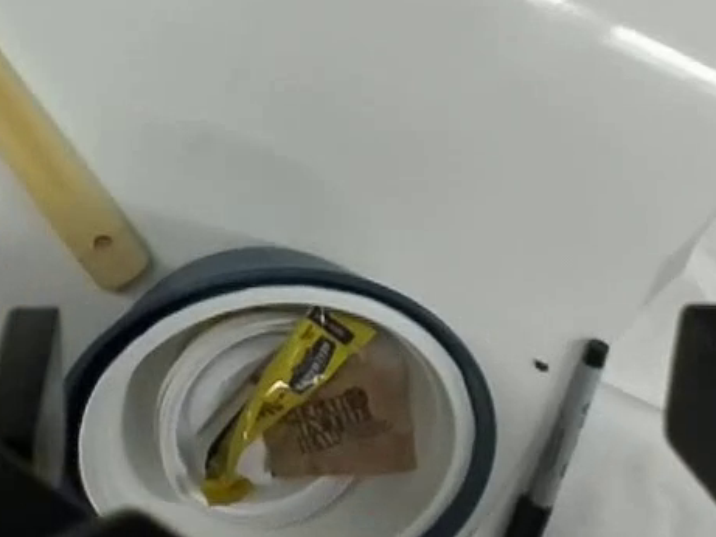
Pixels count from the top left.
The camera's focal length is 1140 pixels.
Does the photo show a brown packet? yes
Determine whether the yellow packet is positioned at a distance of less than 28 cm from the camera. no
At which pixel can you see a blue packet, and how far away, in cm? I can't see the blue packet here.
At which pixel can you see the pen, and how far away, in cm? (x=558, y=457), 53.9 cm
